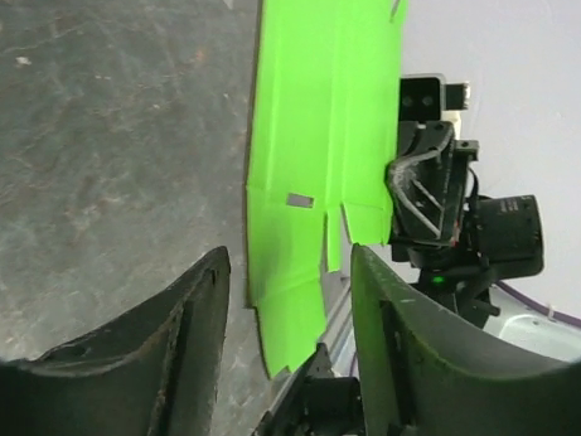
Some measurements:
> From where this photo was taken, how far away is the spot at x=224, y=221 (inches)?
Roughly 19.6 in
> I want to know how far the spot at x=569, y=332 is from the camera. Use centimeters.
Roughly 44.3 cm
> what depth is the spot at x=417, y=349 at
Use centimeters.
Roughly 7.8 cm
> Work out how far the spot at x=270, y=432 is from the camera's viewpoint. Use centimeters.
Roughly 50.2 cm
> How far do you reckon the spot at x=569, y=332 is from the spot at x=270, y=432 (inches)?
Roughly 11.7 in
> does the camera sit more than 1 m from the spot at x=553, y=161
No
